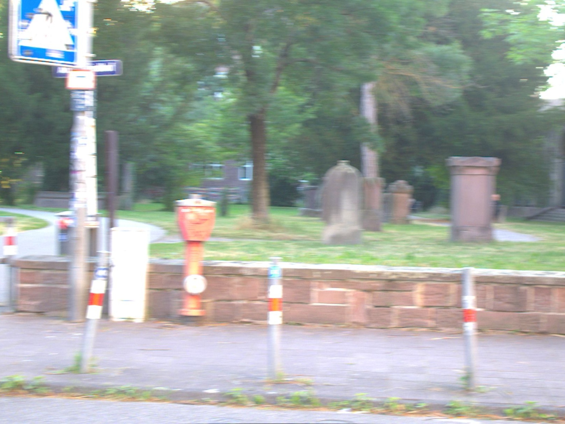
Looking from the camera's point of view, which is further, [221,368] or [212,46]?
[212,46]

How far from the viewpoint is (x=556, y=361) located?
11.0 meters

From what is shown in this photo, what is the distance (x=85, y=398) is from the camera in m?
9.04

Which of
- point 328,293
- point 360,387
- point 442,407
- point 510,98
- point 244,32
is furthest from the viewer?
point 510,98

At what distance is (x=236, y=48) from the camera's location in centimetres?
2949

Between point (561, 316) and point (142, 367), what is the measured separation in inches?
173

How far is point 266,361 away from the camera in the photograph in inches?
414

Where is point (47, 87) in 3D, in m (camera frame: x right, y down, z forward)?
(-10.82, -5.69, 55.57)

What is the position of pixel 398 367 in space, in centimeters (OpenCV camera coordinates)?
(99, 132, 1038)

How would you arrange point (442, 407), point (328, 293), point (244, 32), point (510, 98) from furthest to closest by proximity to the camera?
point (510, 98), point (244, 32), point (328, 293), point (442, 407)

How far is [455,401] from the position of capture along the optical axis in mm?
9141

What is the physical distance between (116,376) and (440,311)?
3.80m

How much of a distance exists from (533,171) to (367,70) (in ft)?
86.0

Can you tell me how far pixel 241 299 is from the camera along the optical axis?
40.3 ft

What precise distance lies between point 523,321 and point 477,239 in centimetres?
1415

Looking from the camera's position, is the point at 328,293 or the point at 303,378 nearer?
the point at 303,378

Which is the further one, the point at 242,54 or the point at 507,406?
the point at 242,54

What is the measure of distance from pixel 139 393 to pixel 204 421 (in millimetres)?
905

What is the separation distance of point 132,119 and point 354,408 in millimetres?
47994

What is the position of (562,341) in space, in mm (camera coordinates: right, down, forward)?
(2749, 1261, 11921)

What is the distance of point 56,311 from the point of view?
12.4 m

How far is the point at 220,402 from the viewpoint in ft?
29.3

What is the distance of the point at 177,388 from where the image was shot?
9306 millimetres
